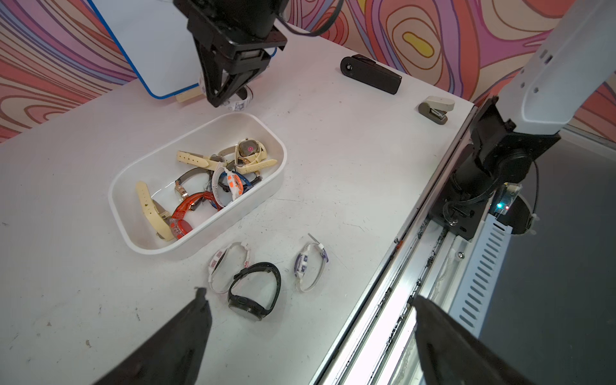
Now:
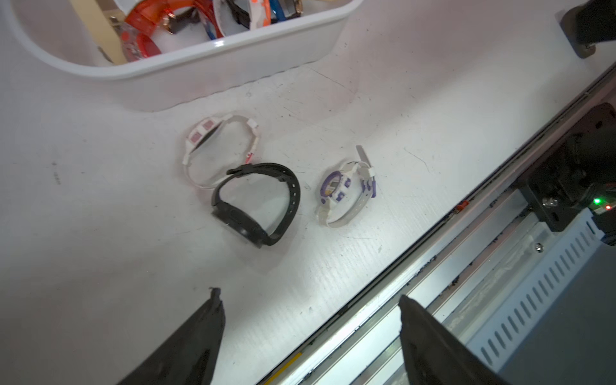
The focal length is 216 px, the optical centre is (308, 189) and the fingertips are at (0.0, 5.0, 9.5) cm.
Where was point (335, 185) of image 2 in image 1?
[299, 262]
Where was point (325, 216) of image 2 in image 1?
[299, 285]
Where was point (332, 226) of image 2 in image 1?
[308, 290]
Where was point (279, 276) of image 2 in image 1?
[280, 338]
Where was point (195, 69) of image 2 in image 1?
[208, 229]
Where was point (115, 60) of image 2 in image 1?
[167, 237]
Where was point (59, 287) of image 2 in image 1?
out of view
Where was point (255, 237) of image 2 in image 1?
[256, 311]
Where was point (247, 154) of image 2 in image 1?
[244, 263]
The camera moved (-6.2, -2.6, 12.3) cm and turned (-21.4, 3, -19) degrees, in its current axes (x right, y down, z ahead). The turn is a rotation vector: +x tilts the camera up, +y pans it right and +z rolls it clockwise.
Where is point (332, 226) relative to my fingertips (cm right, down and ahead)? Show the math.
Match in image 1: (308, 290)
Lens distortion: small
Without the rotation = (308, 290) rotated by (21.4, -3, 19) degrees = (280, 198)
Parallax in x = 280 - 332 = -52 px
Pixels from centre = 280 - 308 = -28 px
Depth = (focal length * move right - pixels from centre * move ahead) / parallax = (216 * (-6.2) - (-28) * 12.3) / (-52) = (-1339.2 - (-344.4)) / (-52) = -994.8 / (-52) = 19.1 cm
Right of the camera: about 2.1 cm
Down from the camera: about 3.1 cm
From the fingertips = (right, down, depth) - fingertips = (2.1, 3.1, 19.1) - (0.0, 5.0, 9.5) = (2.1, -1.9, 9.6) cm
Between the fingers? no
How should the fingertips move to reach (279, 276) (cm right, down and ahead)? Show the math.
Match in image 1: (280, 338)
Lens distortion: small, but non-square pixels can throw off triangulation
Depth: about 18.7 cm
Right of the camera: about -2.5 cm
Down from the camera: about 7.1 cm
From the fingertips = (right, down, depth) - fingertips = (-2.5, 7.1, 18.7) - (0.0, 5.0, 9.5) = (-2.5, 2.1, 9.2) cm
Between the fingers? no
